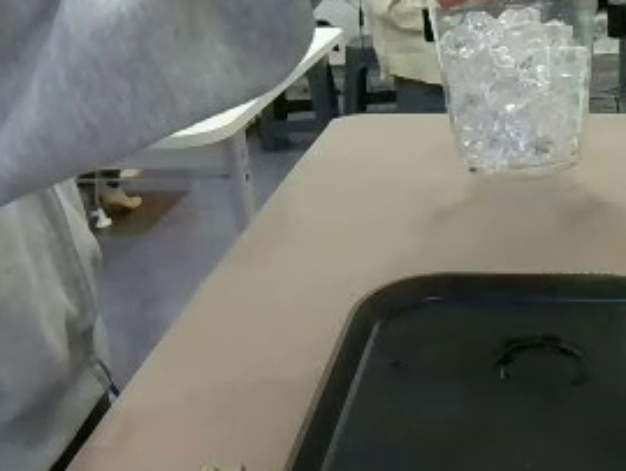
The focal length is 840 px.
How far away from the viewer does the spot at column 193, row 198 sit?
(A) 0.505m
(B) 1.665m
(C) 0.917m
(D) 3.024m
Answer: D
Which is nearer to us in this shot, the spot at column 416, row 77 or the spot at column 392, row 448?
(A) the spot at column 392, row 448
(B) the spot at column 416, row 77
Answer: A
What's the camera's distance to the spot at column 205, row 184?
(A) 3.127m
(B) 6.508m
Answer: A
